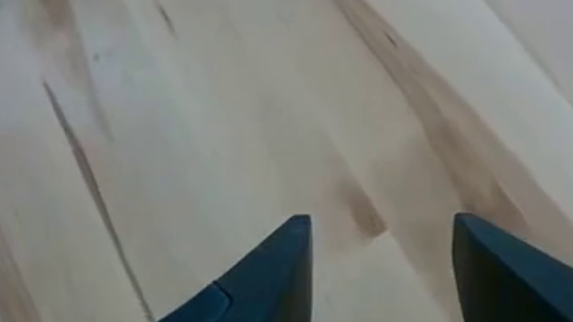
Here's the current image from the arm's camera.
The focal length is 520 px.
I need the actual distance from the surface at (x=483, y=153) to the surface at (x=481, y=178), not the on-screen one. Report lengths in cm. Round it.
1 cm
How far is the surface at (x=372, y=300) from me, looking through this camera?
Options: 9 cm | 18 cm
18 cm
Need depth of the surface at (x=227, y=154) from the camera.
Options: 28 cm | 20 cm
20 cm
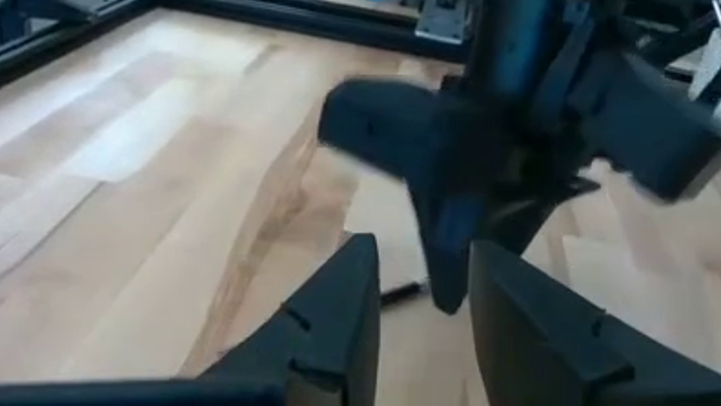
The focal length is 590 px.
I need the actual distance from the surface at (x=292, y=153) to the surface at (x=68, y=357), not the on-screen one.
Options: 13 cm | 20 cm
20 cm
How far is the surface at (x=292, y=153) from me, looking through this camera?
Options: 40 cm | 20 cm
40 cm
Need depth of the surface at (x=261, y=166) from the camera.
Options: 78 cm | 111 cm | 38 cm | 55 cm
38 cm
